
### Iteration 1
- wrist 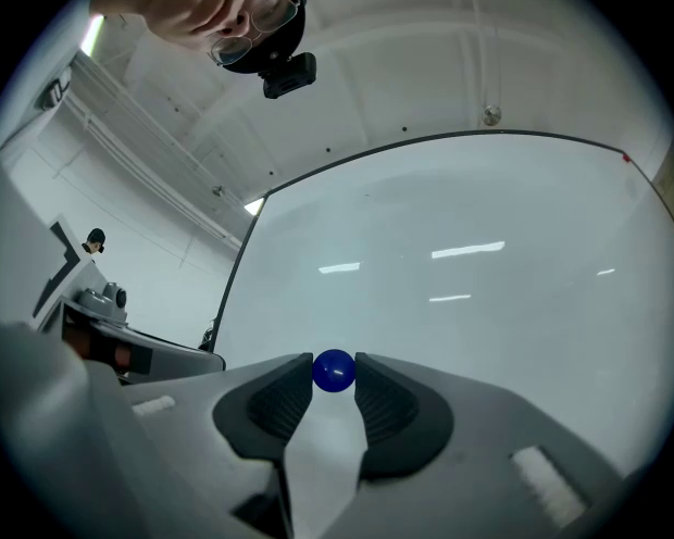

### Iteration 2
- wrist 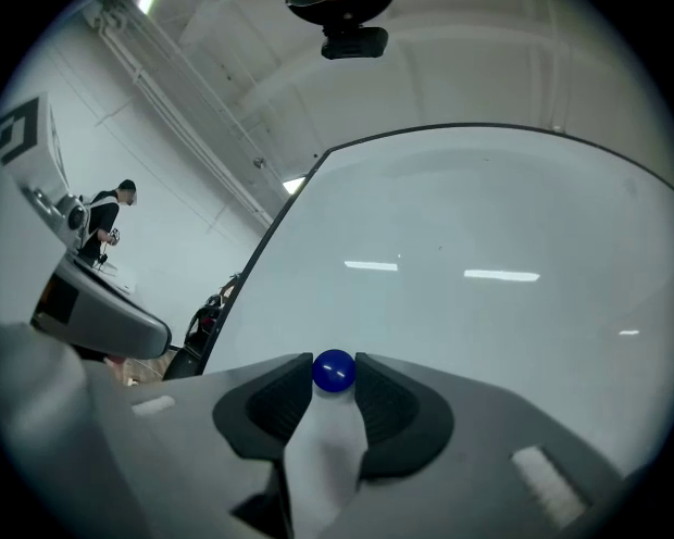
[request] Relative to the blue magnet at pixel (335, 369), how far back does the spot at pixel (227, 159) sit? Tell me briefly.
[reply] 1.81 metres.
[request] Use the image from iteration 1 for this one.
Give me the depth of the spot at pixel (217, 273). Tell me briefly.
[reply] Around 2.68 metres.
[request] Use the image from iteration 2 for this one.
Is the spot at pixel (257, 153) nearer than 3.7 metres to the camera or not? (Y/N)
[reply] Y.
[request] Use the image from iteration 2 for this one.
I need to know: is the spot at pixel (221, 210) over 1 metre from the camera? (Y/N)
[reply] Y.
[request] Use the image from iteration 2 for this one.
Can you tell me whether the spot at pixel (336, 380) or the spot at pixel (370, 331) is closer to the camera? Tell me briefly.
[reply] That would be the spot at pixel (336, 380).
